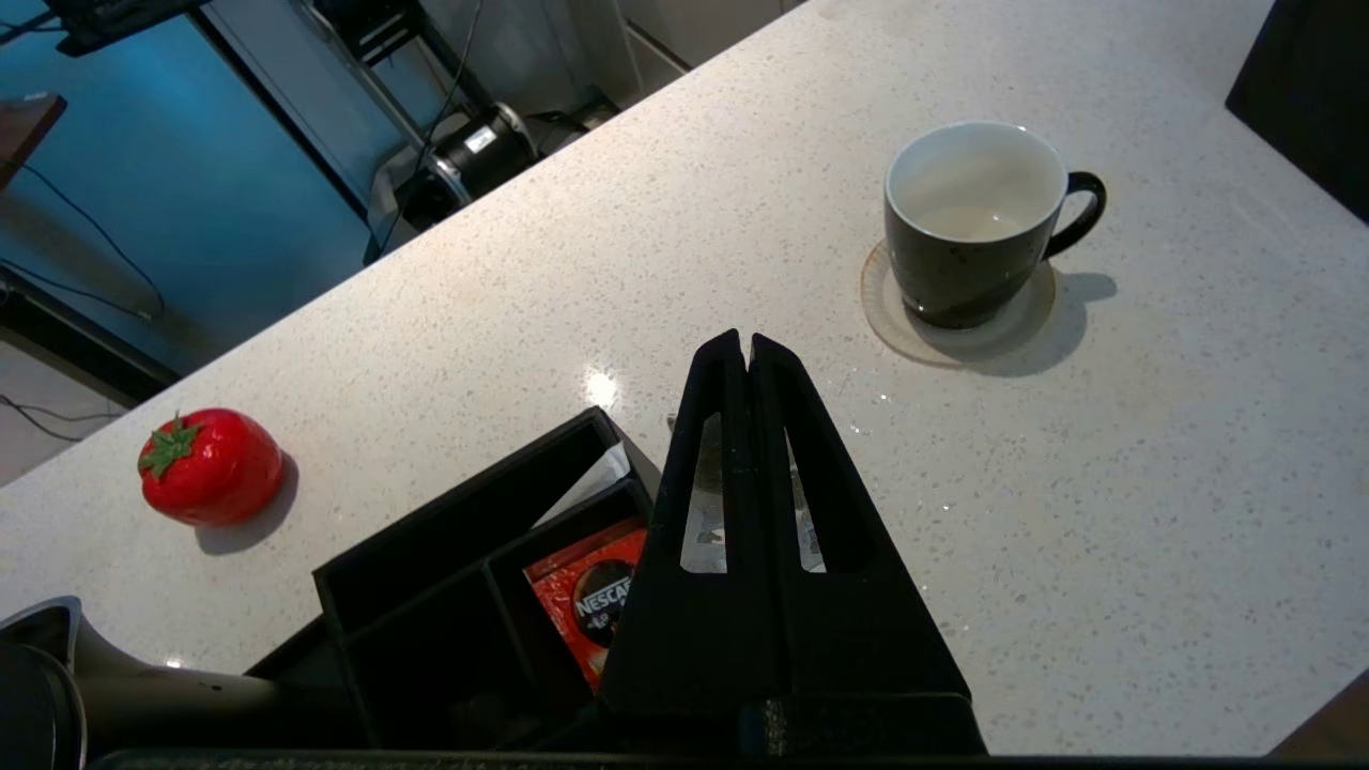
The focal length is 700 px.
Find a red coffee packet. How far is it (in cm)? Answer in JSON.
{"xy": [582, 575], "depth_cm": 33.6}
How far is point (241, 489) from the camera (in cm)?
43.8
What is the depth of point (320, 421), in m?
0.500
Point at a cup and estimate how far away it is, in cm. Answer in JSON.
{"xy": [977, 183], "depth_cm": 37.9}
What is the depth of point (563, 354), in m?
0.488
